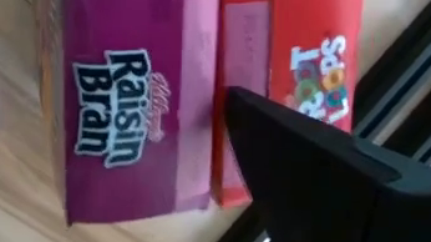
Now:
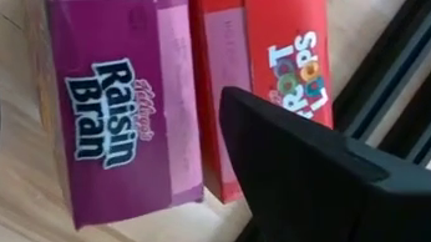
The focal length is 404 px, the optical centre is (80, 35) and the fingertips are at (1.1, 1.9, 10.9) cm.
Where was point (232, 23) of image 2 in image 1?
[254, 17]
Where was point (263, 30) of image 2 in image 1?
[289, 29]
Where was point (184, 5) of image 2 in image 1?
out of view
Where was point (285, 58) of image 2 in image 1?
[309, 61]
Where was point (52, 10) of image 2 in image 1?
out of view
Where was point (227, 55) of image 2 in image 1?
[244, 52]
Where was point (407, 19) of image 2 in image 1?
[422, 30]
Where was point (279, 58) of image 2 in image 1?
[302, 61]
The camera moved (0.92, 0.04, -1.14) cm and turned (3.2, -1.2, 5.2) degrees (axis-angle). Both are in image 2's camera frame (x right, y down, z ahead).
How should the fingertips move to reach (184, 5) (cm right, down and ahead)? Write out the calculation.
In image 1: out of view, so can't triangulate
Depth by eye ≈ 10.8 cm
Right of the camera = (x - centre x) * depth / focal length = (184 - 80) * 10.8 / 404 = 2.8 cm
Down from the camera = (y - centre y) * depth / focal length = (5 - 35) * 10.8 / 404 = -0.8 cm
Offset = (right, down, depth) - fingertips = (2.8, -0.8, 10.8) - (1.1, 1.9, 10.9) = (1.7, -2.7, -0.1) cm
If I closed now, would that point be between the fingertips? no
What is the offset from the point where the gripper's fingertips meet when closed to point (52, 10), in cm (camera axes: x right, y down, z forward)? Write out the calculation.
In image 1: out of view, so can't triangulate
Depth by eye ≈ 10.2 cm
Right of the camera = (x - centre x) * depth / focal length = (52 - 80) * 10.2 / 404 = -0.7 cm
Down from the camera = (y - centre y) * depth / focal length = (10 - 35) * 10.2 / 404 = -0.6 cm
Offset = (right, down, depth) - fingertips = (-0.7, -0.6, 10.2) - (1.1, 1.9, 10.9) = (-1.8, -2.5, -0.7) cm
If I closed now, would that point be between the fingertips? no
